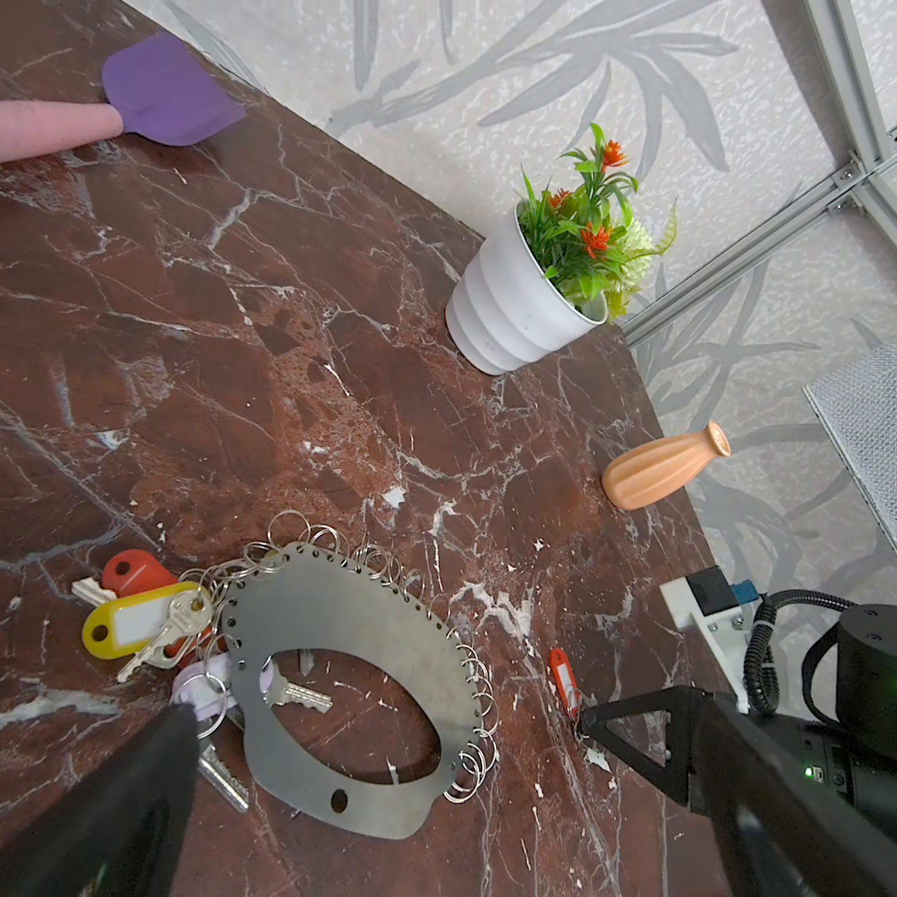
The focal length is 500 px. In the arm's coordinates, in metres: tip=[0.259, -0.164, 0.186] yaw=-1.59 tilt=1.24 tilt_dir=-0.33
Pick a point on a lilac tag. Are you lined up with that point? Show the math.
Lilac tag: at (211, 688)
Spot straight below the gripper: (144, 806)
Error right in the image ≈ 0.010 m
Error up in the image ≈ 0.039 m
Image right, in the arm's axes = (cos(yaw), sin(yaw)) = (cos(-1.59), sin(-1.59)) = (-0.019, -1.000)
Image up, in the arm's axes = (-sin(yaw), cos(yaw)) = (1.000, -0.019)
Move = error right · image right + error up · image up = 0.010 · (-0.019, -1.000) + 0.039 · (1.000, -0.019) = (0.039, -0.011) m
New position = tip + move = (0.259, -0.164) + (0.039, -0.011) = (0.298, -0.175) m
Distance to move = √(0.039² + (-0.011)²) = 0.041 m
Lined up (within 0.02 m)? 0.041 ≥ 0.02, so no
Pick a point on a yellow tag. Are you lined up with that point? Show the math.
Yellow tag: at (134, 621)
Spot straight below the gripper: (144, 806)
Error right in the image ≈ -0.027 m
Error up in the image ≈ 0.059 m
Image right, in the arm's axes = (cos(yaw), sin(yaw)) = (cos(-1.59), sin(-1.59)) = (-0.019, -1.000)
Image up, in the arm's axes = (-sin(yaw), cos(yaw)) = (1.000, -0.019)
Move = error right · image right + error up · image up = -0.027 · (-0.019, -1.000) + 0.059 · (1.000, -0.019) = (0.060, 0.026) m
New position = tip + move = (0.259, -0.164) + (0.060, 0.026) = (0.319, -0.138) m
Distance to move = √(0.060² + 0.026²) = 0.065 m
Lined up (within 0.02 m)? 0.065 ≥ 0.02, so no
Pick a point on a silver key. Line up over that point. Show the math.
Silver key: at (293, 692)
Spot straight below the gripper: (144, 806)
Error right in the image ≈ 0.053 m
Error up in the image ≈ 0.046 m
Image right, in the arm's axes = (cos(yaw), sin(yaw)) = (cos(-1.59), sin(-1.59)) = (-0.019, -1.000)
Image up, in the arm's axes = (-sin(yaw), cos(yaw)) = (1.000, -0.019)
Move = error right · image right + error up · image up = 0.053 · (-0.019, -1.000) + 0.046 · (1.000, -0.019) = (0.045, -0.054) m
New position = tip + move = (0.259, -0.164) + (0.045, -0.054) = (0.304, -0.218) m
Distance to move = √(0.045² + (-0.054)²) = 0.070 m
Already lined up (within 0.02 m)? 0.070 ≥ 0.02, so no
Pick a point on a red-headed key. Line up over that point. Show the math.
Red-headed key: at (134, 570)
Spot straight below the gripper: (144, 806)
Error right in the image ≈ -0.034 m
Error up in the image ≈ 0.079 m
Image right, in the arm's axes = (cos(yaw), sin(yaw)) = (cos(-1.59), sin(-1.59)) = (-0.019, -1.000)
Image up, in the arm's axes = (-sin(yaw), cos(yaw)) = (1.000, -0.019)
Move = error right · image right + error up · image up = -0.034 · (-0.019, -1.000) + 0.079 · (1.000, -0.019) = (0.080, 0.032) m
New position = tip + move = (0.259, -0.164) + (0.080, 0.032) = (0.339, -0.132) m
Distance to move = √(0.080² + 0.032²) = 0.086 m
Already lined up (within 0.02 m)? 0.086 ≥ 0.02, so no
